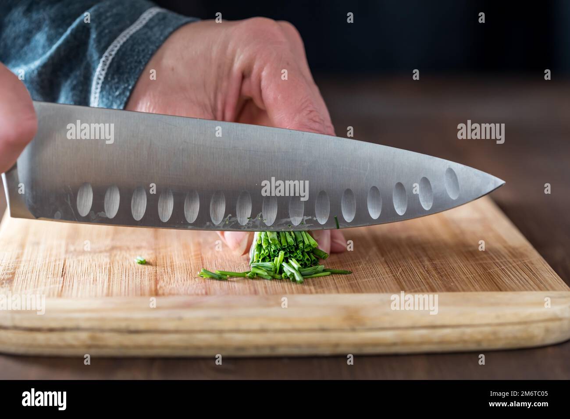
The width of the chef's knife located at x=222, y=174 is 0.044 metres.
The camera sees the chef's knife located at x=222, y=174 at a depth of 0.388 metres.
